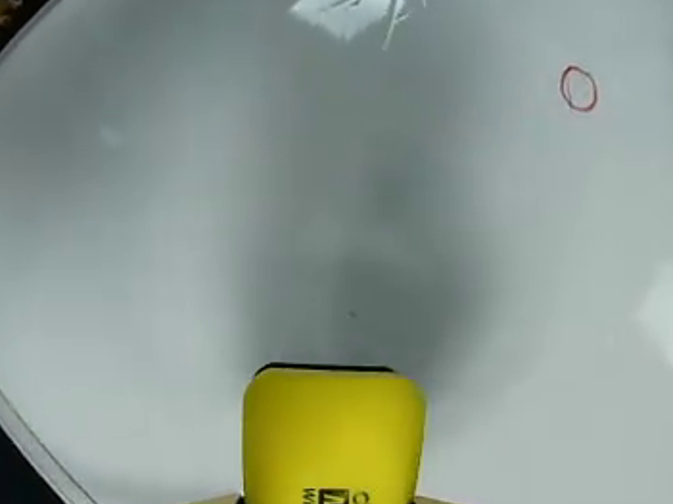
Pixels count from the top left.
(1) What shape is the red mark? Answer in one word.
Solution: Oval
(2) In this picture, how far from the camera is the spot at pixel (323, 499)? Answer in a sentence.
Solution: The depth of the spot at pixel (323, 499) is 3.3 inches.
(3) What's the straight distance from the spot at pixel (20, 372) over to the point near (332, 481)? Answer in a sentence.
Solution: Between the spot at pixel (20, 372) and the point near (332, 481), the distance is 7.3 inches.
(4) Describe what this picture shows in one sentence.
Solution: A yellow object with dark printing on it sits at the bottom edge in front of a glossy pale surface that has a small hand-drawn mark and some bright reflections.
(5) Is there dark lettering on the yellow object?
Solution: Yes, near the bottom edge.
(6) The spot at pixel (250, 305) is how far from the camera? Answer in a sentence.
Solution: Relative to the camera, the spot at pixel (250, 305) sits at a depth of 6.6 inches.
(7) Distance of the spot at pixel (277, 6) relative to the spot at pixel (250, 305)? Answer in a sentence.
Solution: As the crow flies, the spot at pixel (250, 305) to the spot at pixel (277, 6) is 6.4 inches.
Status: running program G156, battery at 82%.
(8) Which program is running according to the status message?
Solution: The program running is G156.
